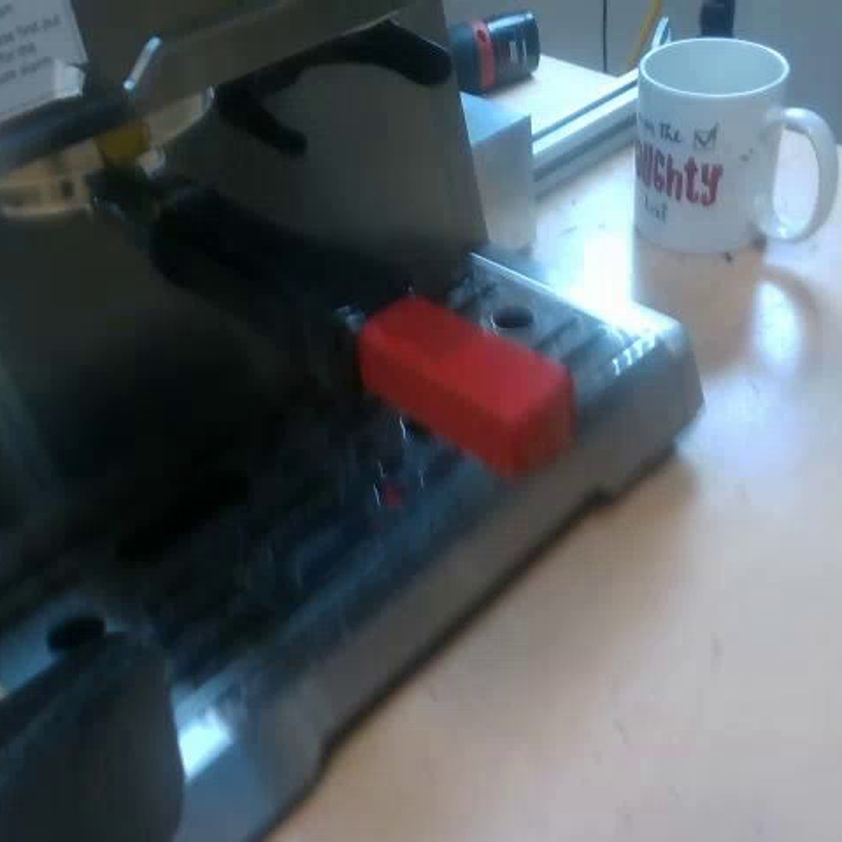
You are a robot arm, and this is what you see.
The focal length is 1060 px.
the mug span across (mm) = 107
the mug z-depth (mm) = 560
